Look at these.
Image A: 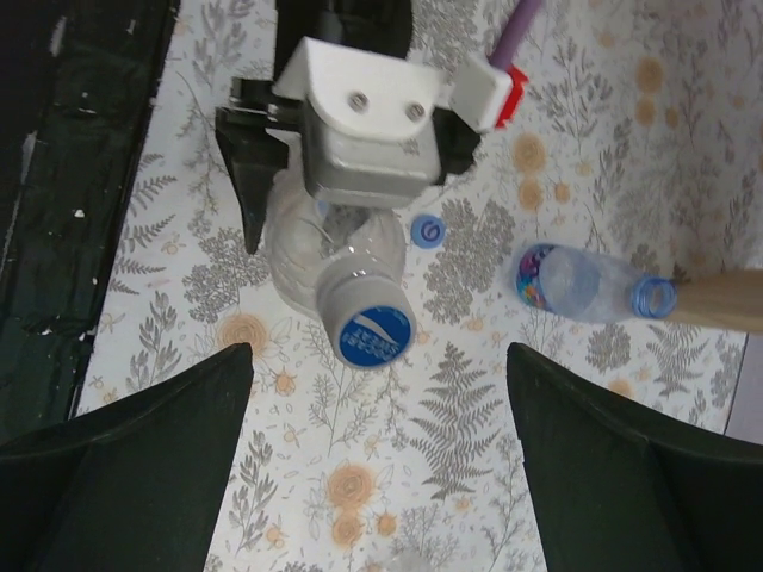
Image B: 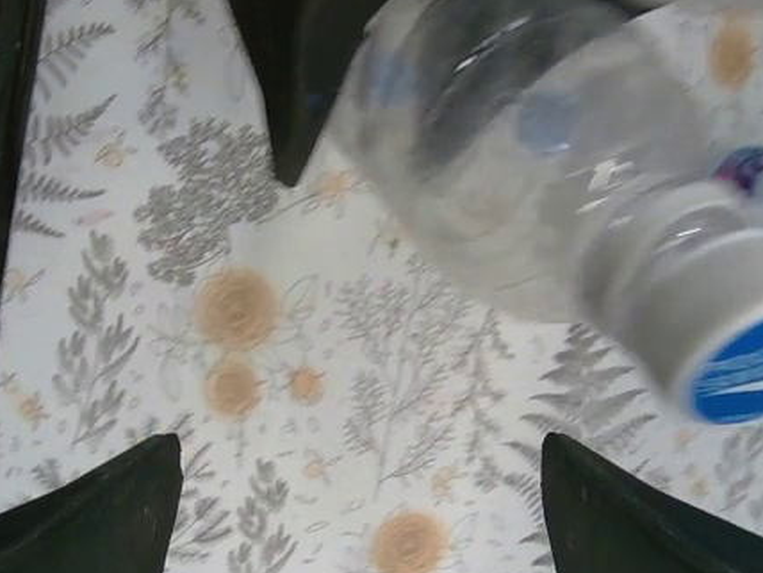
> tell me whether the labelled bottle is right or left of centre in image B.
right
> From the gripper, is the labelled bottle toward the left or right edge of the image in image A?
right
